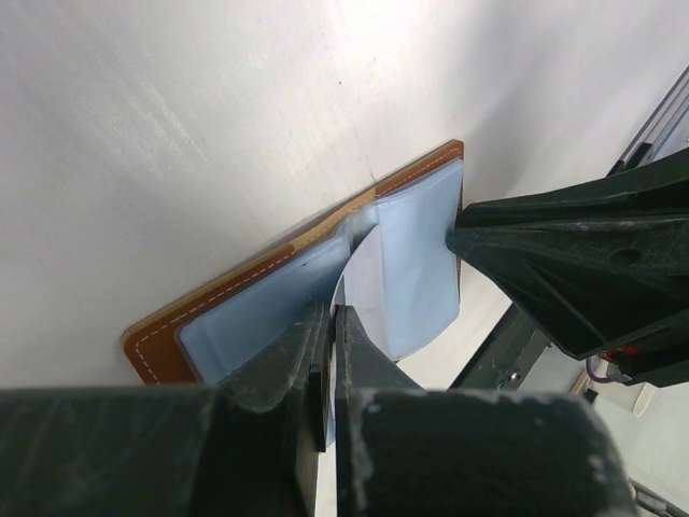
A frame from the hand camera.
Q1. Looking at this photo, what's the depth of point (281, 228)? In inches, please. Number only.
A1. 5.4

Q2. Which has the lower depth value, point (487, 100) or point (507, 323)?
A2. point (487, 100)

Q3. depth from camera for point (328, 75)
In inches, please. Number only.
A3. 5.0

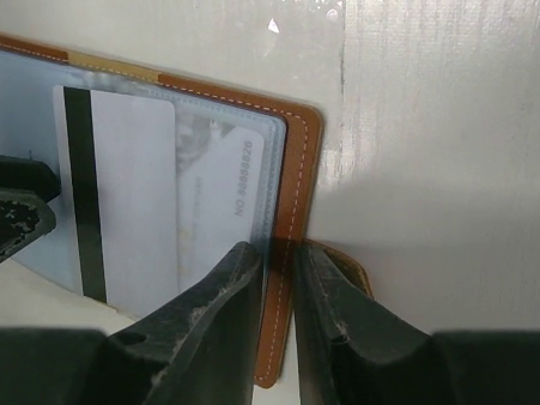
Q4. Looking at this photo, what's the depth of point (467, 402)? In inches, please. Number only.
A4. 1.1

Q5. Which has the lower depth value, point (88, 132) or point (377, 97)?
A5. point (377, 97)

Q6. depth from camera for point (392, 130)
In inches, please. Number only.
A6. 4.8

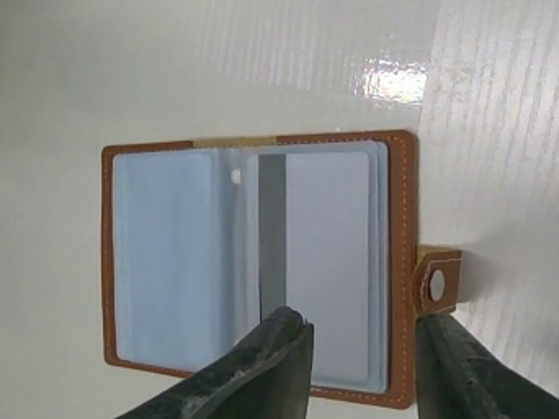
Q7. Looking at this photo, what's the depth of point (244, 362)? In inches, please. Number only.
A7. 4.1

Q8. Which has the lower depth value, point (432, 82) or point (167, 226)?
A8. point (432, 82)

Q9. depth from camera for point (111, 43)
In inches, please. Number only.
A9. 12.2

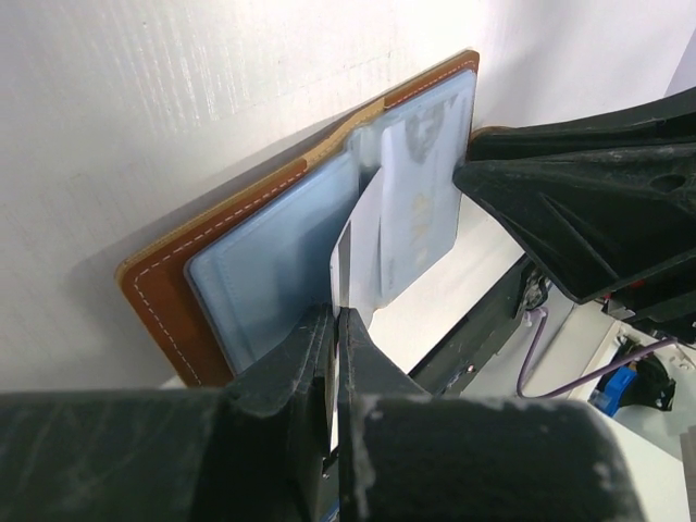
Q10. Looking at this photo, what's the depth of point (314, 440)? In inches, please. Number only.
A10. 3.0

Q11. Which has the lower depth value, point (165, 463) or point (327, 340)?
A11. point (165, 463)

Q12. depth from camera for point (85, 178)
In inches, please. Number only.
A12. 3.4

